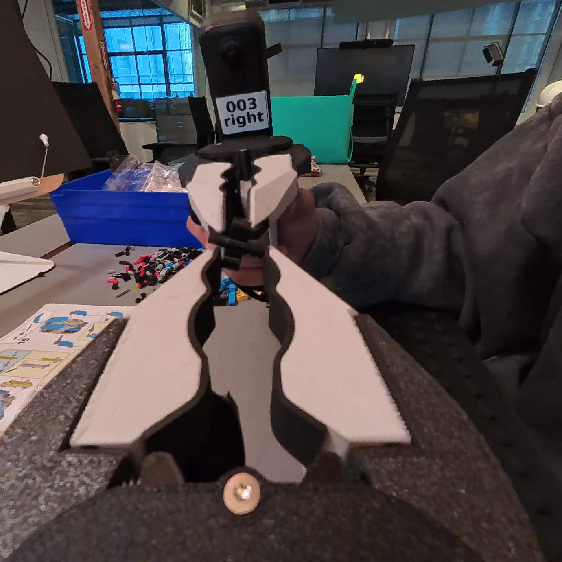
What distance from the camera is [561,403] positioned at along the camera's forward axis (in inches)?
10.89

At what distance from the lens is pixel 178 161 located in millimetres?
3479

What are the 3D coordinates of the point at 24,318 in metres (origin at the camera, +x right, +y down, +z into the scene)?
(-0.314, 0.045, 0.367)

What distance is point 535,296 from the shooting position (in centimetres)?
34.0

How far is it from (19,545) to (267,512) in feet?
0.115

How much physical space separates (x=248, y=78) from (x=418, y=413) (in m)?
0.247

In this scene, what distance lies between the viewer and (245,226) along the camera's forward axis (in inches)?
5.67

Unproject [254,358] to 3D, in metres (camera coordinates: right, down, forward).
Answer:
(-0.029, 0.078, 0.329)

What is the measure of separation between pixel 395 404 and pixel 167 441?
0.158 ft

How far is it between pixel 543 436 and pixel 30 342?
47.9cm

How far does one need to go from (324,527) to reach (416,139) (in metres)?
1.601

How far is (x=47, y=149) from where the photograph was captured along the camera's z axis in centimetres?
44.1

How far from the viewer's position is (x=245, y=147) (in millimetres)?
237

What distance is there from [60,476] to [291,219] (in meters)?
0.248

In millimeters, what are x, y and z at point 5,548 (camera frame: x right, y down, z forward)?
(-41, 40, 44)

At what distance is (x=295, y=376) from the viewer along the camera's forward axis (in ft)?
0.252

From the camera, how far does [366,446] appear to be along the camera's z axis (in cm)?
6.5

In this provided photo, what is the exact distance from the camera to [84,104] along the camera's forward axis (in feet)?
5.093
